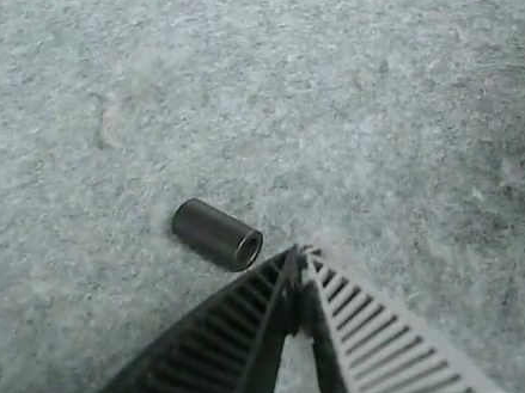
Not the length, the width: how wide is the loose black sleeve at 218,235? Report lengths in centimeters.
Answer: Around 1.9 centimeters across.
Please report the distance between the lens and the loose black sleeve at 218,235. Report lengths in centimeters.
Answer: The loose black sleeve at 218,235 sits about 20.9 centimeters away.
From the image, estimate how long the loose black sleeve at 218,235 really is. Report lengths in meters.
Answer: I make the loose black sleeve at 218,235 about 0.038 meters.
